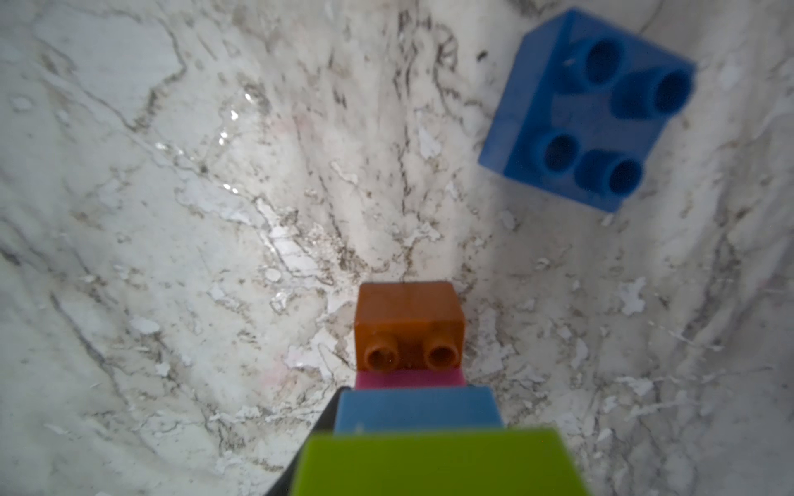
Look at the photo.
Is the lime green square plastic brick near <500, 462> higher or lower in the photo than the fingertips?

lower

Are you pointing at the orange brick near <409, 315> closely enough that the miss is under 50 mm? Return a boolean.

true

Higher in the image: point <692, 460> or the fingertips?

the fingertips

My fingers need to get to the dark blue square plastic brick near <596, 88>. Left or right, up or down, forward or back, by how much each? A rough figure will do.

39 mm right, 89 mm up and 0 mm forward

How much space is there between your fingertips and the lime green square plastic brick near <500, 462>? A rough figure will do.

around 55 mm

